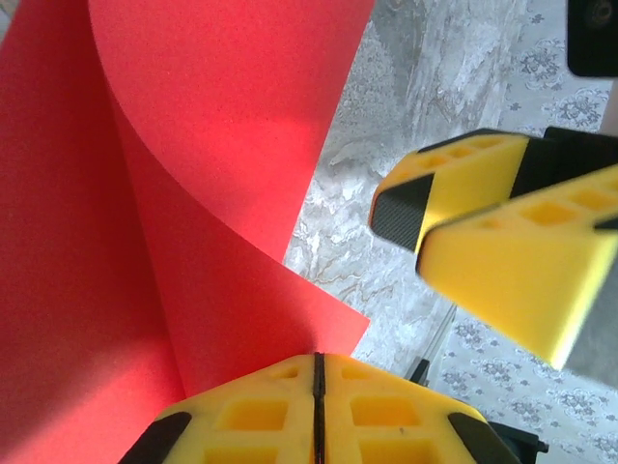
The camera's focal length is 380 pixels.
distance to the surface at [110, 406] minus distance to the surface at [3, 269]: 2.6 cm
depth margin the surface at [310, 333] over the surface at [49, 255]: 2.3 cm
depth to the surface at [45, 347]: 7.3 cm
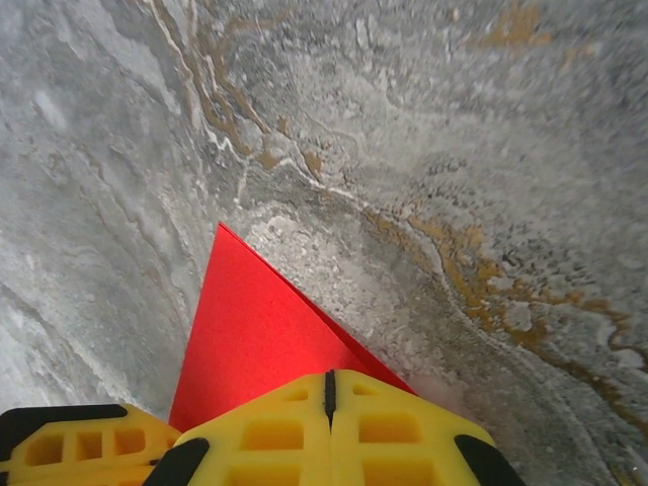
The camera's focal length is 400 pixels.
depth margin the surface at [86, 403] over the surface at [531, 163]: 16.9 cm
depth to the surface at [339, 31]: 8.3 cm
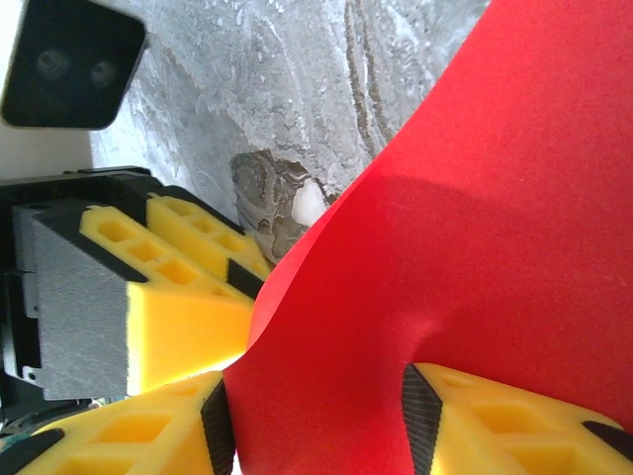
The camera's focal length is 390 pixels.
depth margin the surface at [63, 212] over the surface at [292, 363]: 2.2 cm
depth to the surface at [338, 311]: 9.4 cm
